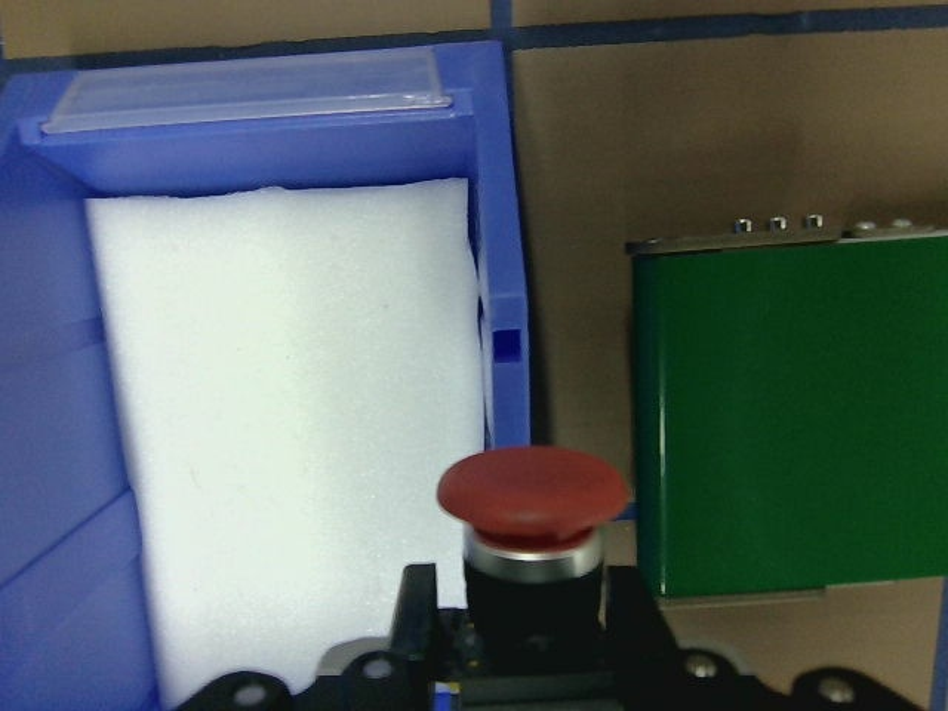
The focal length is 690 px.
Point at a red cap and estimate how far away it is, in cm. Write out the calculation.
Position in the image: (525, 496)
Endpoints: (439, 498), (628, 498)
Span in the image = 628 - 439 = 189 px
True span: about 4.1 cm
Distance from the camera = focal length * true span / span in the image = 690 * 4.1 / 189 = 15.0 cm
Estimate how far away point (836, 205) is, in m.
0.338
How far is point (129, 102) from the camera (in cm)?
26.7
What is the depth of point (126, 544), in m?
0.321
